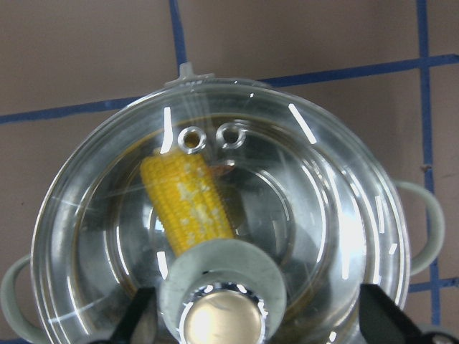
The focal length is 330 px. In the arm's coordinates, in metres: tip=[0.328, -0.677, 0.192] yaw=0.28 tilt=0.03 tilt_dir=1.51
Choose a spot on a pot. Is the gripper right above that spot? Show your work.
Pot: at (306, 211)
Where the gripper would land: (256, 294)
Gap right in the picture ≈ 0.055 m
Gap up in the picture ≈ 0.014 m
Picture right, in the arm's axes = (cos(yaw), sin(yaw)) = (cos(0.28), sin(0.28)) = (0.961, 0.276)
Picture up, in the arm's axes = (-sin(yaw), cos(yaw)) = (-0.276, 0.961)
Move = gap right × picture right + gap up × picture up = 0.055 × (0.961, 0.276) + 0.014 × (-0.276, 0.961) = (0.049, 0.029) m
Target = tip + move = (0.328, -0.677) + (0.049, 0.029) = (0.377, -0.648) m
Length of the move = √(0.049² + 0.029²) = 0.057 m
Lined up (within 0.02 m)? 0.057 ≥ 0.02, so no
